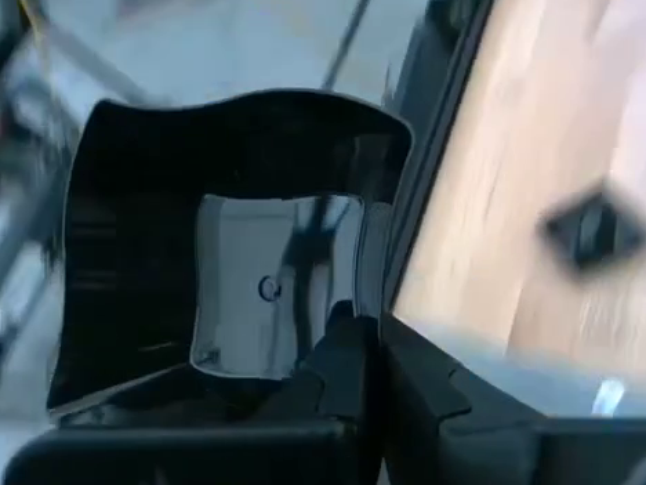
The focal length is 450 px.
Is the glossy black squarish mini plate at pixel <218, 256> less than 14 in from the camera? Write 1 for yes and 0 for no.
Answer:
1
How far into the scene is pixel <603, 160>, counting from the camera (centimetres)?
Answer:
Close to 39 cm.
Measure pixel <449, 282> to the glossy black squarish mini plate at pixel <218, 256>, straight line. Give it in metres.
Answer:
Somewhere around 0.31 m.
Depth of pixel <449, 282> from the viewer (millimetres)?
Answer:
The depth is 423 mm.
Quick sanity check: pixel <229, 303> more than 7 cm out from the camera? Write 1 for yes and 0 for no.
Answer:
1
